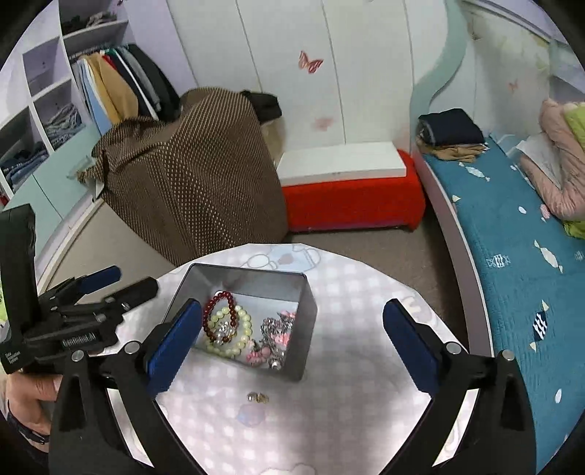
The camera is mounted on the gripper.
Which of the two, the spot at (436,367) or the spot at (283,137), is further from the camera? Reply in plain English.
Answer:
That would be the spot at (283,137).
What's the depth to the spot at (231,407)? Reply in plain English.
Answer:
Its depth is about 187 millimeters.
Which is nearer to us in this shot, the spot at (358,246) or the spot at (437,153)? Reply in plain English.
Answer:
The spot at (437,153), I think.
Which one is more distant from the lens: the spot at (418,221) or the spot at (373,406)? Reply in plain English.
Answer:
Looks like the spot at (418,221).
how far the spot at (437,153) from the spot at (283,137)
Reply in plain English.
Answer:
Looks like 830 millimeters.
